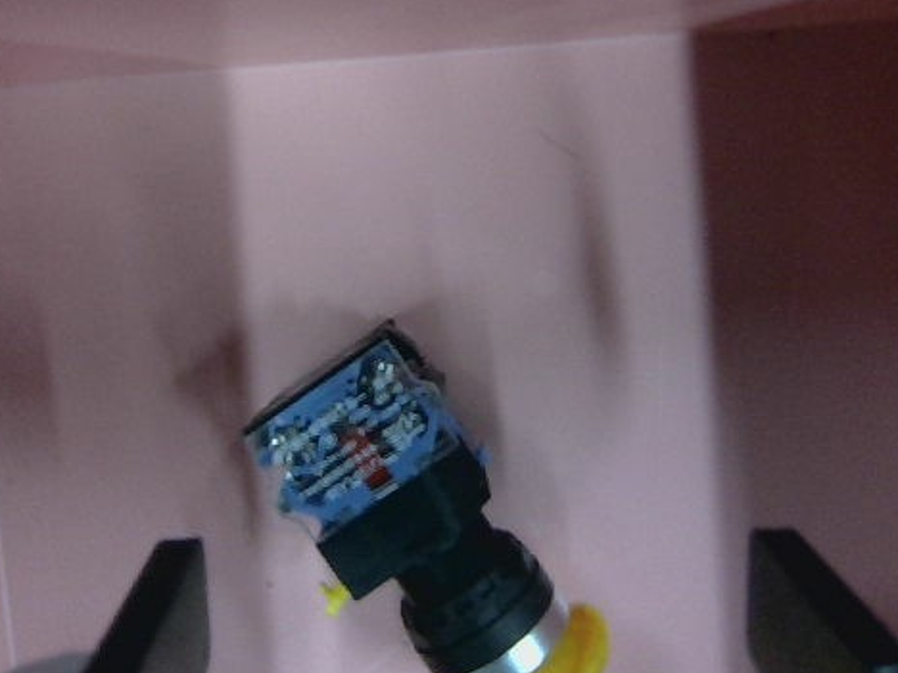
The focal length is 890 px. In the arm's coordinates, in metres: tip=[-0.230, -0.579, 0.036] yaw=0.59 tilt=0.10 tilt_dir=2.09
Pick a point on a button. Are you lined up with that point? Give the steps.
Button: pixel (375, 453)
Spot straight below the gripper: (470, 549)
Error right in the image ≈ -0.017 m
Error up in the image ≈ 0.018 m
Image right, in the arm's axes = (cos(yaw), sin(yaw)) = (cos(0.59), sin(0.59)) = (0.831, 0.556)
Image up, in the arm's axes = (-sin(yaw), cos(yaw)) = (-0.556, 0.831)
Move = error right × image right + error up × image up = -0.017 × (0.831, 0.556) + 0.018 × (-0.556, 0.831) = (-0.024, 0.006) m
New position = tip + move = (-0.230, -0.579) + (-0.024, 0.006) = (-0.254, -0.573) m
Length of the move = √((-0.024)² + 0.006²) = 0.025 m
Lined up (within 0.02 m)? 0.025 ≥ 0.02, so no
